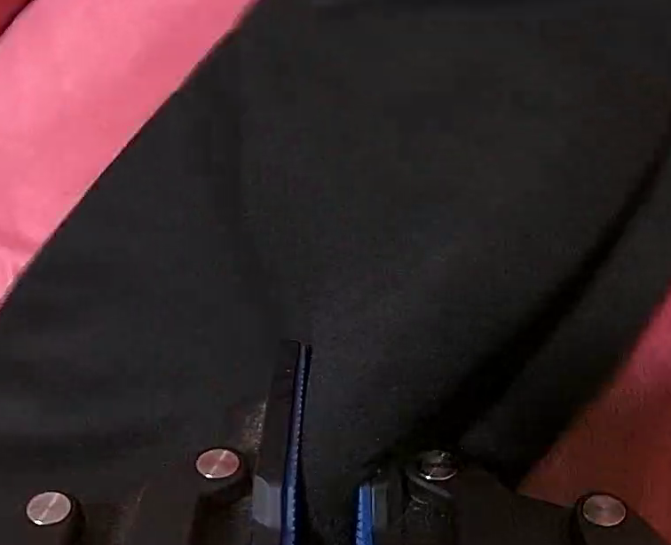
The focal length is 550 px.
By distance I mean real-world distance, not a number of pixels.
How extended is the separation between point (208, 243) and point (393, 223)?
2.89 inches

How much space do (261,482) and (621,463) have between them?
0.079 m

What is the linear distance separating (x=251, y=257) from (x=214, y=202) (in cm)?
3.3

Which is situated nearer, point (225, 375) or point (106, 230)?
point (225, 375)

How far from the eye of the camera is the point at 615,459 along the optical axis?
0.105m

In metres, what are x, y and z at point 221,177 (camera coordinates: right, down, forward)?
(-0.043, -0.035, 0.199)

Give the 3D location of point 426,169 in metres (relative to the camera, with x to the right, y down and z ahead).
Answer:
(0.025, -0.028, 0.148)

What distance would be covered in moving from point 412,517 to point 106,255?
178 mm

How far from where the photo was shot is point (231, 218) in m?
0.187

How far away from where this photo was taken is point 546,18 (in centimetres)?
14.9

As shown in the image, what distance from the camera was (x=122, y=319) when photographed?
19.4cm

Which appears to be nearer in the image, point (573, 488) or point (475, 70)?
point (573, 488)

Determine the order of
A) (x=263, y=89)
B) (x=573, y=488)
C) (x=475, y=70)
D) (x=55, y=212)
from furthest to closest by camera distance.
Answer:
(x=55, y=212), (x=263, y=89), (x=475, y=70), (x=573, y=488)

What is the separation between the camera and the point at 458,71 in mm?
158

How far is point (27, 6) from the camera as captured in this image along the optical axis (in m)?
0.545

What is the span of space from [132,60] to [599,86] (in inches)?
9.71

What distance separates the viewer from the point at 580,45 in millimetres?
139

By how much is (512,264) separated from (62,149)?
26.3 centimetres

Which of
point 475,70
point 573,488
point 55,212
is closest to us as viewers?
point 573,488

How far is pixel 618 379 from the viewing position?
0.366 ft

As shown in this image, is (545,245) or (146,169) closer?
(545,245)

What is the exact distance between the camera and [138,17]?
30.2cm

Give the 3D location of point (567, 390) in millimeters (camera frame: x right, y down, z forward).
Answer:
(53, 28, 116)
